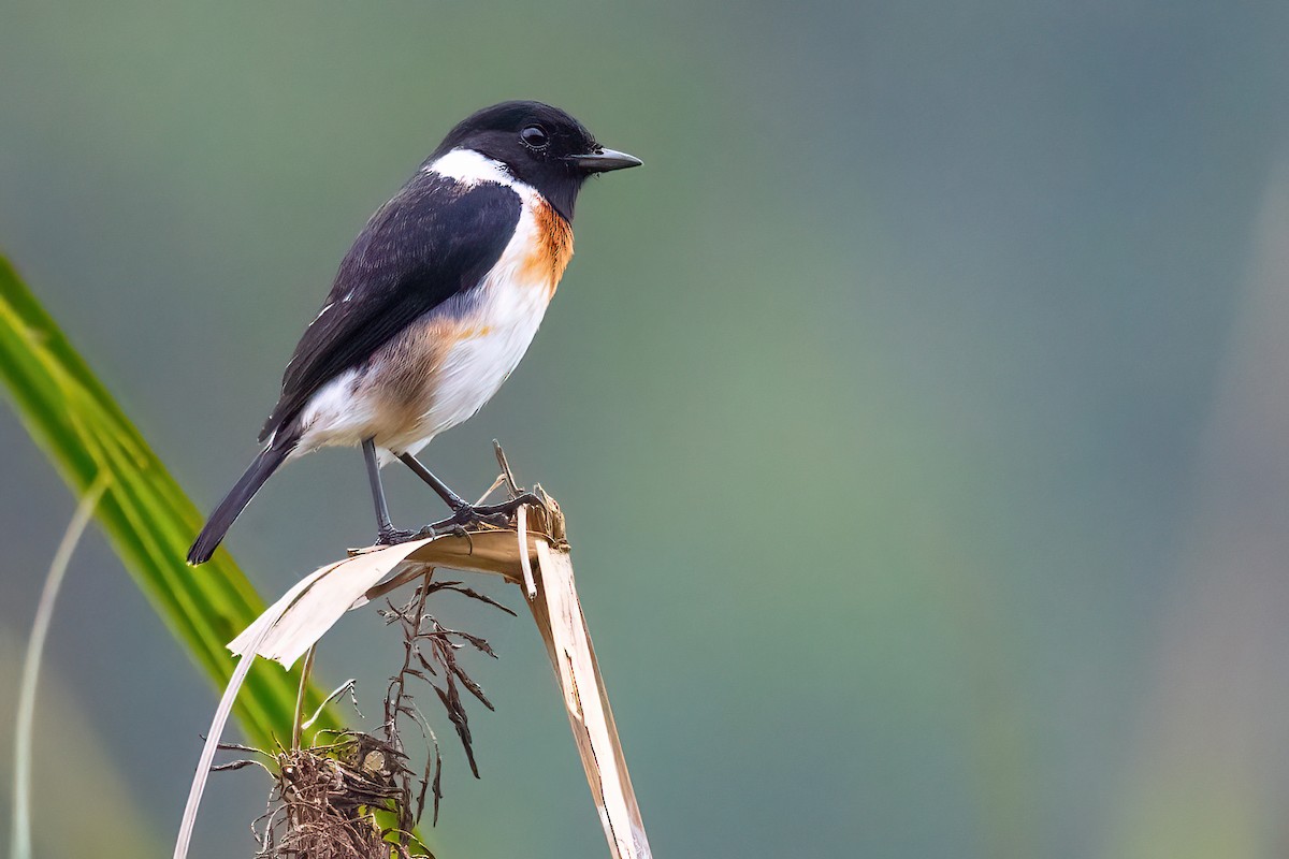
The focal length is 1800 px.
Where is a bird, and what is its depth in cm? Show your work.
Location: (432, 309)
Edges: (196, 564), (567, 116)
Size in pixels = √((567 - 196)² + (564 - 116)²) = 582 px
Actual size ≈ 11.9 cm
Distance from the camera = focal length · actual size / size in pixels = 1800 · 11.9 / 582 = 36.8 cm
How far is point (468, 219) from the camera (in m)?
0.368
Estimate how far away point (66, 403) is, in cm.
30.5
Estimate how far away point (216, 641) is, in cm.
31.0
